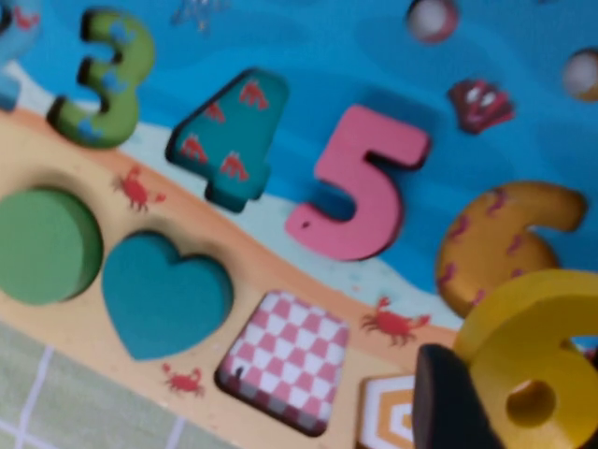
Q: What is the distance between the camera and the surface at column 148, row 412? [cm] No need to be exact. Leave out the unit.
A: 19
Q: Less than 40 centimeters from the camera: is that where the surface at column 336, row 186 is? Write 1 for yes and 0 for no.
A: 1
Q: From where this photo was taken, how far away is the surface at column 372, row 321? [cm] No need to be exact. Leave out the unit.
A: 17
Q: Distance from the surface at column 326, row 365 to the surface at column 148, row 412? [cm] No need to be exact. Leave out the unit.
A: 7
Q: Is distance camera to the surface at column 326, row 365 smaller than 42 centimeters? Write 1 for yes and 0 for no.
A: 1
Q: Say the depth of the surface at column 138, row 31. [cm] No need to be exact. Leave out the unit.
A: 17
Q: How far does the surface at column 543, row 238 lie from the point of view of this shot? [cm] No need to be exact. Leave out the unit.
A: 15
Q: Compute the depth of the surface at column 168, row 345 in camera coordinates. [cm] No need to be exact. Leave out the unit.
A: 17
